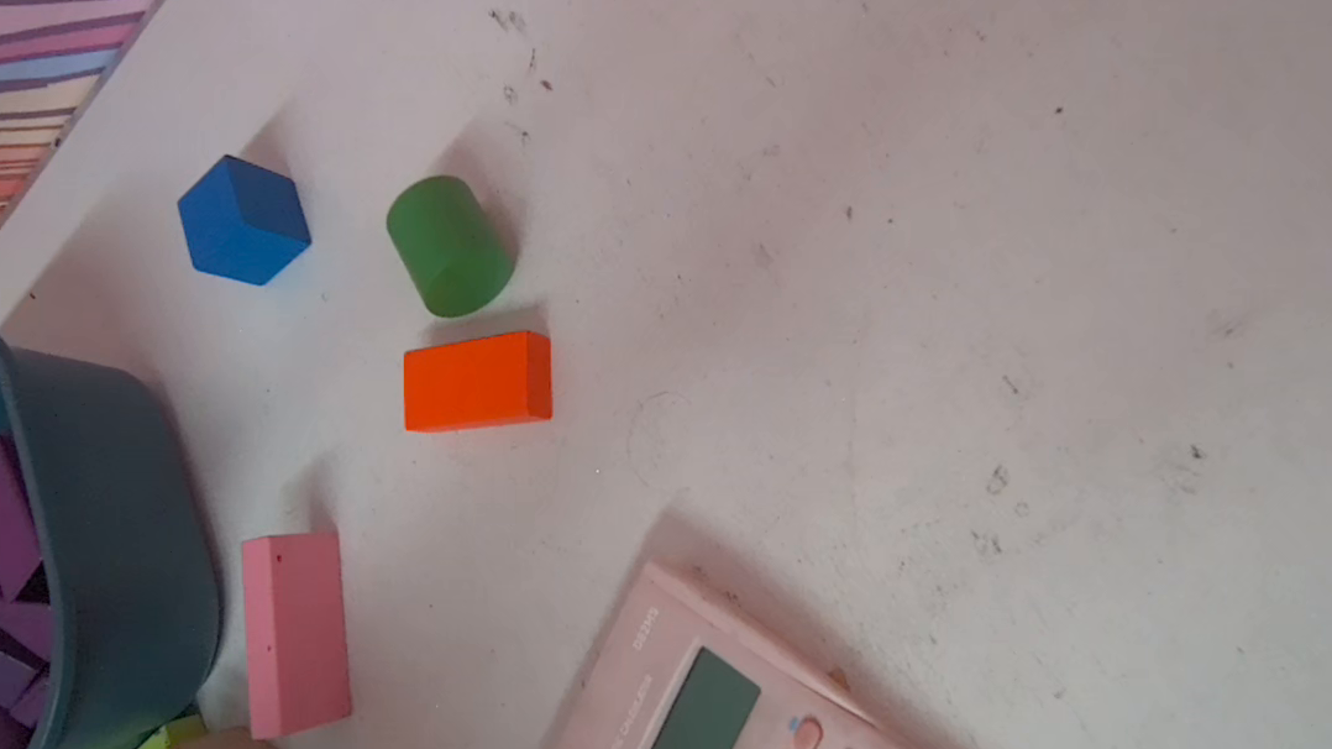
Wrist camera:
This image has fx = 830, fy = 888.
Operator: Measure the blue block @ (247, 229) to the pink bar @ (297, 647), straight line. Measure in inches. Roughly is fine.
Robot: 5 in
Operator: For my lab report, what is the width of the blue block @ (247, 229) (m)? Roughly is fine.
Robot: 0.05 m
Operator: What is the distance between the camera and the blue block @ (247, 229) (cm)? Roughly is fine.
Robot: 30 cm
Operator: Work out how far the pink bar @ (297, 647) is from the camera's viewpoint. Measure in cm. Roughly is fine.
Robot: 28 cm
